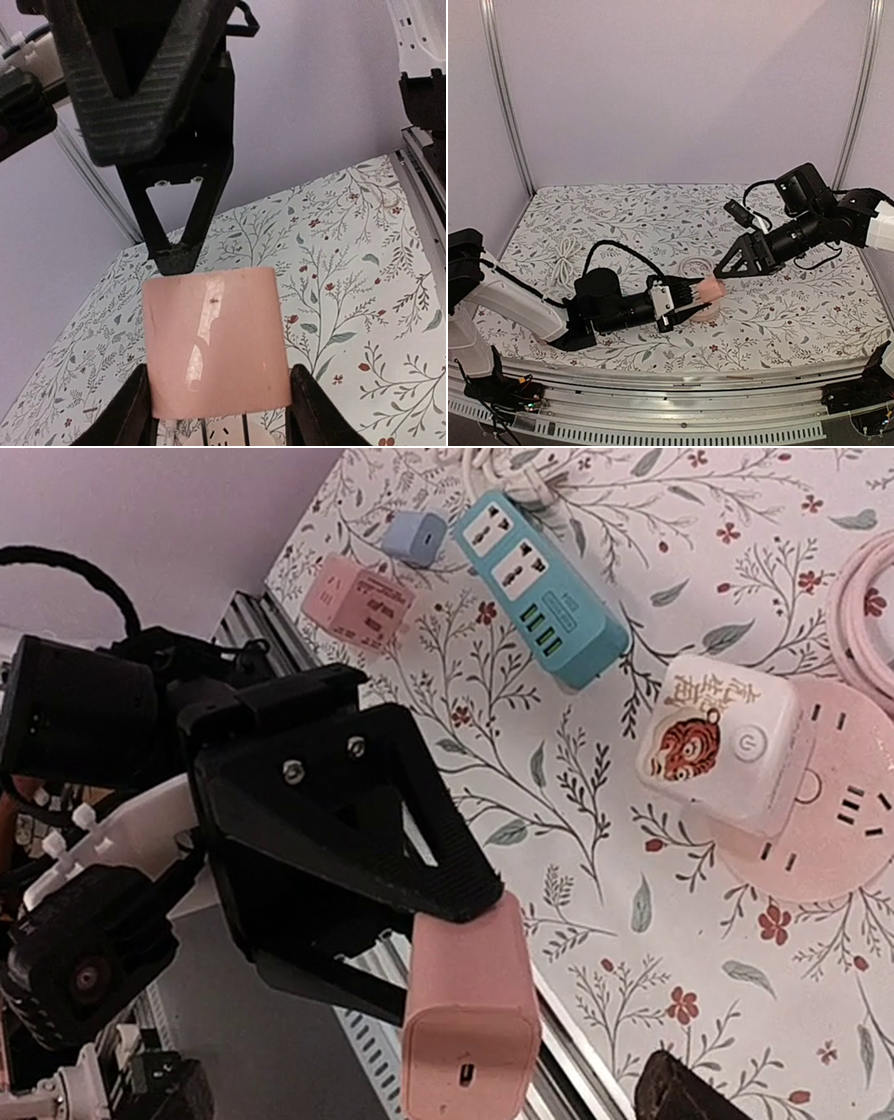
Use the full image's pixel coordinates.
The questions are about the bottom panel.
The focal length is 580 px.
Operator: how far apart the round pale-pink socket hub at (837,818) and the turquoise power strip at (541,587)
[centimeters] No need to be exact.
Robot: roughly 21 centimeters
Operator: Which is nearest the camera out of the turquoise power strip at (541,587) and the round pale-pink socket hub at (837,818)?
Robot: the round pale-pink socket hub
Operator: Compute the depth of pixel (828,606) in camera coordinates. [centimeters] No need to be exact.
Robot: roughly 24 centimeters
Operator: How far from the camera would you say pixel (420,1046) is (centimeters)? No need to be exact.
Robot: roughly 10 centimeters
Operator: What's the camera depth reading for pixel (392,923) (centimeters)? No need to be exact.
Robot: roughly 20 centimeters
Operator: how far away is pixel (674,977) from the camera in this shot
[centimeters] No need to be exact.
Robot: roughly 27 centimeters
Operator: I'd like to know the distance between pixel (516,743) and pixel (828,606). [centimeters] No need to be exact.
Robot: roughly 21 centimeters
